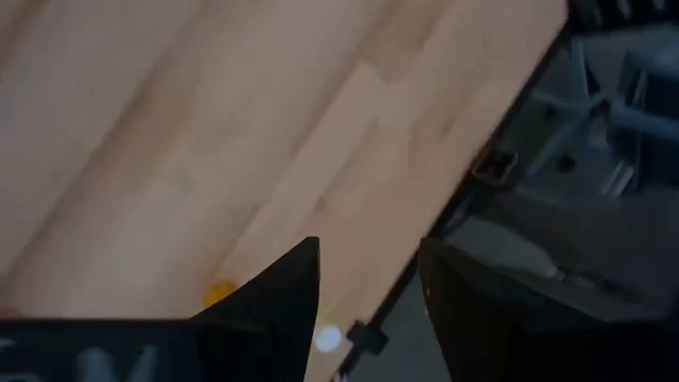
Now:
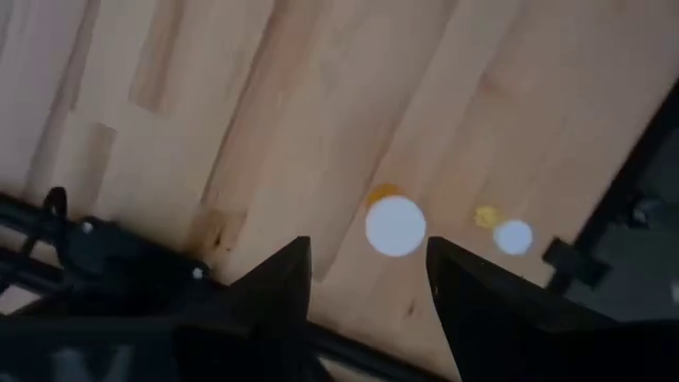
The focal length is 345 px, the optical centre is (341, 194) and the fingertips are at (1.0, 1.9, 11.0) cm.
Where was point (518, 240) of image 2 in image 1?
[331, 342]
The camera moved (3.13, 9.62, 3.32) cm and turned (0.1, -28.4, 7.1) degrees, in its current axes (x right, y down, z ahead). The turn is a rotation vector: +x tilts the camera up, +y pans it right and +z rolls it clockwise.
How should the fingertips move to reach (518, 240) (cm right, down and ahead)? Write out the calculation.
Match in image 1: (331, 342)
Lens distortion: small
With the camera's turn undone = (331, 342) rotated by (-0.1, 28.4, -7.1) degrees = (537, 351)
Shift in y = 351 − 240 = 111 px
Pixels from centre = 351 − 194 = 157 px
Depth = (focal length × move down − pixels from centre × move ahead) ÷ shift = (345 × 9.62 − 157 × 3.32) ÷ 111 = (3318.9 − 521.24) ÷ 111 = 2797.66 ÷ 111 = 25.2 cm
Right of the camera = (x − centre x) × depth ÷ focal length = (518 − 341) × 25.2 ÷ 345 = 12.9 cm
Down from the camera = (y − centre y) × depth ÷ focal length = (240 − 194) × 25.2 ÷ 345 = 3.4 cm
Offset = (right, down, depth) − fingertips = (12.9, 3.4, 25.2) − (1.0, 1.9, 11.0) = (11.9, 1.5, 14.2) cm
Would closing now pinch that exact spot? no
